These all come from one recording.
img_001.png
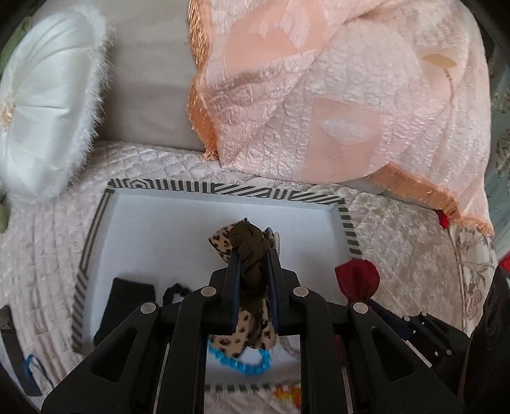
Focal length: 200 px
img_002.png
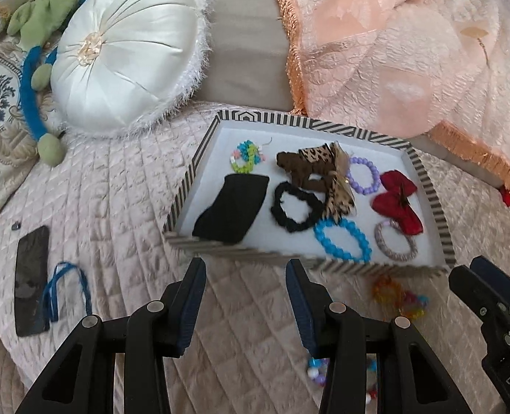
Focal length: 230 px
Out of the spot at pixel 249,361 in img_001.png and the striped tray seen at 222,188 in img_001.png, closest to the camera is the spot at pixel 249,361 in img_001.png.
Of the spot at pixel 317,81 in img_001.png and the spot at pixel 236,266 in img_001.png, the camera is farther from the spot at pixel 317,81 in img_001.png.
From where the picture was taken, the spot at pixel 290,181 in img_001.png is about 31.3 cm away.
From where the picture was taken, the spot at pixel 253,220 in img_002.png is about 23.9 cm away.
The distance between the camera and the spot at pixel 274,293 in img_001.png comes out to 7.6 cm.
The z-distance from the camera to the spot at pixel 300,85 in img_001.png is 21.9 cm.
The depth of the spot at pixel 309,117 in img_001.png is 24.6 cm.
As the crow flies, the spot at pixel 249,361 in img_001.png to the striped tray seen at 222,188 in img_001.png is 20.4 cm.
